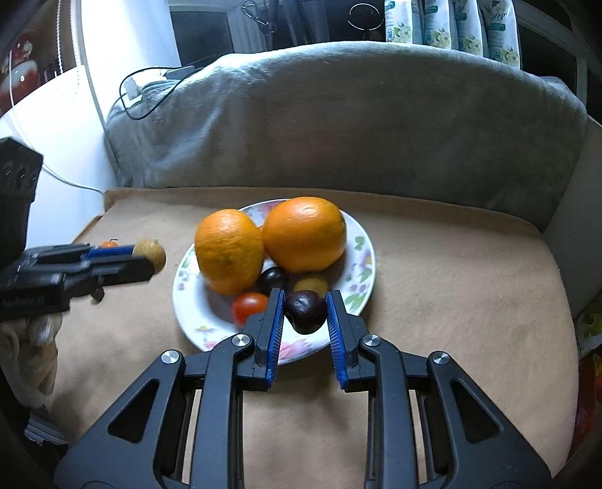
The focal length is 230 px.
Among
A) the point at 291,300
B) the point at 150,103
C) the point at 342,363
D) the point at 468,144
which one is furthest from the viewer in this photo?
the point at 150,103

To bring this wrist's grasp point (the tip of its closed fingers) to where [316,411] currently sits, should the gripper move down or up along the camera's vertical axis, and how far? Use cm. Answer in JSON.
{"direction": "down", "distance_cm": 8.0}

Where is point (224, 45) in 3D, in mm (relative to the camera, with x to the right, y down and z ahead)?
(-343, -851, 717)

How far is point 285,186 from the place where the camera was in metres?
0.29

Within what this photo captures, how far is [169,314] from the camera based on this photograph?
20.0cm

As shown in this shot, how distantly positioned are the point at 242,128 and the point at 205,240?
153 mm

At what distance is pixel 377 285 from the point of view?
19.2cm

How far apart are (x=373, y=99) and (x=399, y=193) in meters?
0.11

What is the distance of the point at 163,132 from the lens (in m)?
0.29

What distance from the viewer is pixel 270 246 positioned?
0.603 feet

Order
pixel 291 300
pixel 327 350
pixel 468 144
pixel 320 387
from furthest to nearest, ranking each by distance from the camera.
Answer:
1. pixel 468 144
2. pixel 327 350
3. pixel 320 387
4. pixel 291 300

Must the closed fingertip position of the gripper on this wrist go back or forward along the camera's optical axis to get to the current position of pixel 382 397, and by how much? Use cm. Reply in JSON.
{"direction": "back", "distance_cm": 7.7}

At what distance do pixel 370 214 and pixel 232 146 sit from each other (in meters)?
0.18

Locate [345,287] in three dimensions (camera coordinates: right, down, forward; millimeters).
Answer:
(34, 39, 177)

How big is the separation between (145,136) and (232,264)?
1.092ft

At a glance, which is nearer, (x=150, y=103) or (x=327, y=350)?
(x=327, y=350)

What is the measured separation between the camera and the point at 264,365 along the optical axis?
7.1cm

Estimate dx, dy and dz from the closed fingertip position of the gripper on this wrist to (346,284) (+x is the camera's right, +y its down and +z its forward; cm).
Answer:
(3.4, 0.0, 5.0)

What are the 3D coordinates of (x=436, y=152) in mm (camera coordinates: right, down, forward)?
(139, -89, 200)

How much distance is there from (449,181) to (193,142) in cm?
32.9

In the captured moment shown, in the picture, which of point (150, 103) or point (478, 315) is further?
point (150, 103)

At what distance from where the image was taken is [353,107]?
20.1cm

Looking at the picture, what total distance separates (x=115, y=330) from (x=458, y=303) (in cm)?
35.2

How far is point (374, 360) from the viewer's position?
0.07m

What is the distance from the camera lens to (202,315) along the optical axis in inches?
6.87

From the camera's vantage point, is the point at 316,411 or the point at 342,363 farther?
the point at 316,411

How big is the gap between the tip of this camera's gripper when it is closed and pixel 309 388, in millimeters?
69
